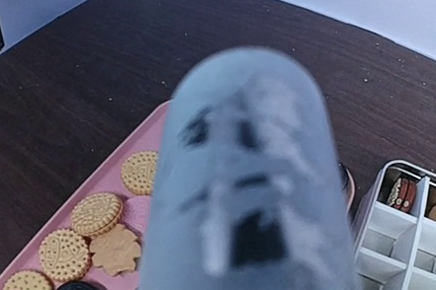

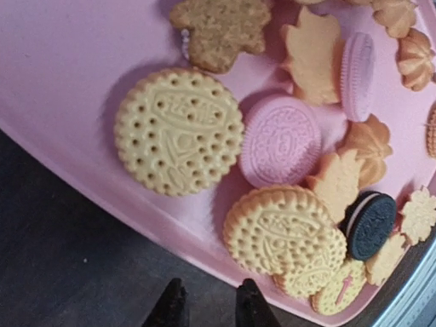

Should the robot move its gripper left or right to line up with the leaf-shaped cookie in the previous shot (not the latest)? left
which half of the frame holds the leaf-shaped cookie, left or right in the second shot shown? right
